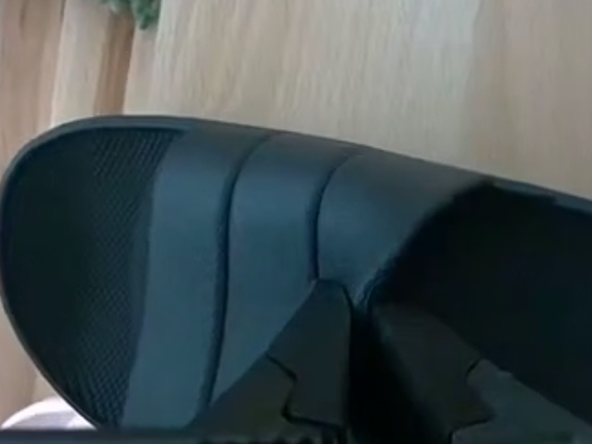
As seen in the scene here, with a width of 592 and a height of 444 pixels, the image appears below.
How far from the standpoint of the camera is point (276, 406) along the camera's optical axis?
0.064 metres

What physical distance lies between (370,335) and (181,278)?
0.205ft

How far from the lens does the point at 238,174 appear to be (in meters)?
0.129

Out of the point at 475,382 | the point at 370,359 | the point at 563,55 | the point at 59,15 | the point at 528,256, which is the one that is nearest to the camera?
the point at 475,382

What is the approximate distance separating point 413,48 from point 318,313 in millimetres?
102

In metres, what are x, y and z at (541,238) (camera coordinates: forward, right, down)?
(0.140, 0.059, 0.004)

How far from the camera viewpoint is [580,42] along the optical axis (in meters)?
0.158

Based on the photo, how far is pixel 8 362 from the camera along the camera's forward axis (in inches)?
14.37

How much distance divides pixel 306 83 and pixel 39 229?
84 mm

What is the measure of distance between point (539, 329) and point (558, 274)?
14 mm

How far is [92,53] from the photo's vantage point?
1.109 feet

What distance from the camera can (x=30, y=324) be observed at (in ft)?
0.531

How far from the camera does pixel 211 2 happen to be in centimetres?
17.3

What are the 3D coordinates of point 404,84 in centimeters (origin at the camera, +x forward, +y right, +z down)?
(16.6, 3.1, -3.9)

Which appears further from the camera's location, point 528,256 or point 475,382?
point 528,256

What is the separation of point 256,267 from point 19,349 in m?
0.294

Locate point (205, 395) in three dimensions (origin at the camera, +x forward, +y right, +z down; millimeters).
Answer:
(135, -20, 39)

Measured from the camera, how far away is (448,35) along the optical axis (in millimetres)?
164

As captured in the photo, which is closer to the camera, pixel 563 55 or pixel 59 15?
pixel 563 55

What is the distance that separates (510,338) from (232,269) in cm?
6.6

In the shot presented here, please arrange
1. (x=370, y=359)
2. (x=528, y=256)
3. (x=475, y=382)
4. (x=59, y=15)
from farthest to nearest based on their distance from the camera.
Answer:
(x=59, y=15) > (x=528, y=256) > (x=370, y=359) > (x=475, y=382)

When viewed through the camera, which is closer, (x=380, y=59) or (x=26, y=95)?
(x=380, y=59)

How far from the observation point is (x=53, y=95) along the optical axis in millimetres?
345
